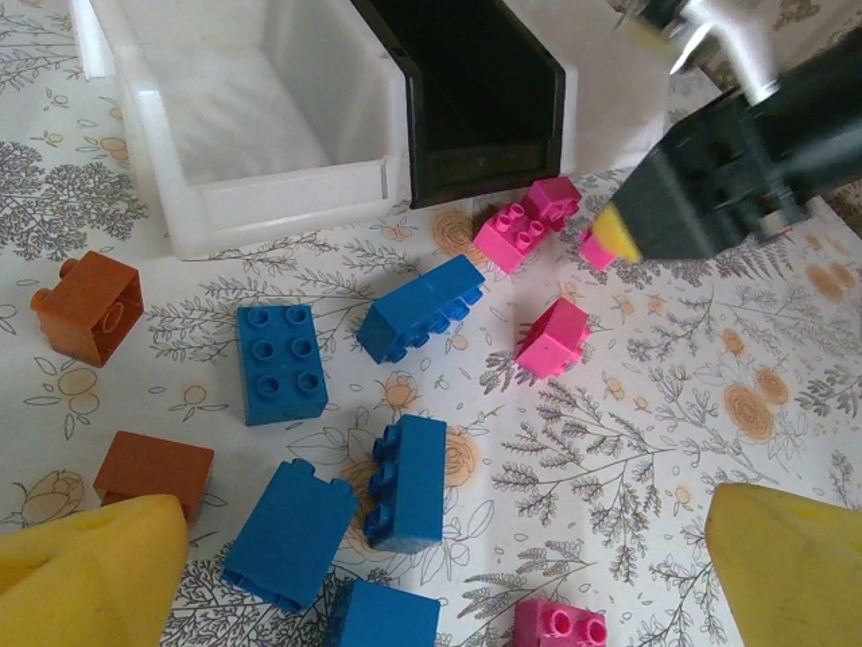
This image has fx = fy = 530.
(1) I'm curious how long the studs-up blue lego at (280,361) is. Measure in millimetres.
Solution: roughly 50 millimetres
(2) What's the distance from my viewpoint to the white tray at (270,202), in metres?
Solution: roughly 0.236 metres
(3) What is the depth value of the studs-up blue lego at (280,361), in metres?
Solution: roughly 0.220 metres
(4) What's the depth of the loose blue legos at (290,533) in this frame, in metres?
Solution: roughly 0.176 metres
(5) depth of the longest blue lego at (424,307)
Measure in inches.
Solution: roughly 9.7 inches
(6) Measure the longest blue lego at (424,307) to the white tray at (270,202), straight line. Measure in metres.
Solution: roughly 0.085 metres
